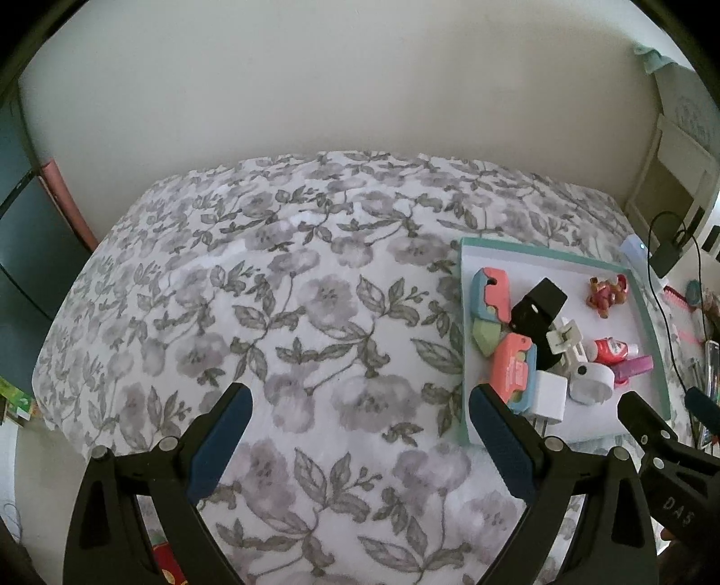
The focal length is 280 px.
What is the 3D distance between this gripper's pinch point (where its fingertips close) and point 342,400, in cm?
12.6

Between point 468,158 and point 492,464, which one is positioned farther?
point 468,158

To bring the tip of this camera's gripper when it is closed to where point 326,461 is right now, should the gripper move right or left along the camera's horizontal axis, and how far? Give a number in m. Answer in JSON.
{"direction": "left", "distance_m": 0.028}

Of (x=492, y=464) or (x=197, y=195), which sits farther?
(x=197, y=195)

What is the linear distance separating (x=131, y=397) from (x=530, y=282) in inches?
20.78

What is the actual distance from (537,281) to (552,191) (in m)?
0.277

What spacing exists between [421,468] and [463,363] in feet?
0.327

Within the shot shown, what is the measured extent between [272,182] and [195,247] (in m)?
0.193

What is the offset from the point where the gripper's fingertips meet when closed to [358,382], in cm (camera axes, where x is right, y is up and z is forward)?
(0.0, -3.4, 12.4)

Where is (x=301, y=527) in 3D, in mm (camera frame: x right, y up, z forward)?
(-49, -187, 180)

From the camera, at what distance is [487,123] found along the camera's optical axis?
0.432 m

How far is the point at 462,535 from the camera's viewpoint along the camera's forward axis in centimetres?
16.3

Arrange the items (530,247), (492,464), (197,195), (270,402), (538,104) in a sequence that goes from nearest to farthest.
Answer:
(492,464) < (270,402) < (530,247) < (538,104) < (197,195)

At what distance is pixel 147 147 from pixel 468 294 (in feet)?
3.106

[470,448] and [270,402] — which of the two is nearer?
[470,448]

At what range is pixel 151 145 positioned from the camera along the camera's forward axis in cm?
54.9

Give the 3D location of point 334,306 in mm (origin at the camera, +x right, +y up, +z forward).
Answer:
(-27, 4, 304)

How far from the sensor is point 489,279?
28.4 cm

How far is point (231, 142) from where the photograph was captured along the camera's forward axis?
0.552 meters

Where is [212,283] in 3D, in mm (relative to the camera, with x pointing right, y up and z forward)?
(-201, 35, 342)

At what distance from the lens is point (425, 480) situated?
197mm

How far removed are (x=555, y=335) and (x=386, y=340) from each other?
0.171 m

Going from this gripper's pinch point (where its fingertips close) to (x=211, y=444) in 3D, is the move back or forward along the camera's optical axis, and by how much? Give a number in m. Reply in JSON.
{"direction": "back", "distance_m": 0.059}

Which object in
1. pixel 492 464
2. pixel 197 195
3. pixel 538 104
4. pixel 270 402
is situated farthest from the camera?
pixel 197 195

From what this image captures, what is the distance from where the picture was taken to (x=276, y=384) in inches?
10.18

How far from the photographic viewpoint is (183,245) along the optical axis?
40.3cm

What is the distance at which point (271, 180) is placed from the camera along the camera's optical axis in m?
0.482
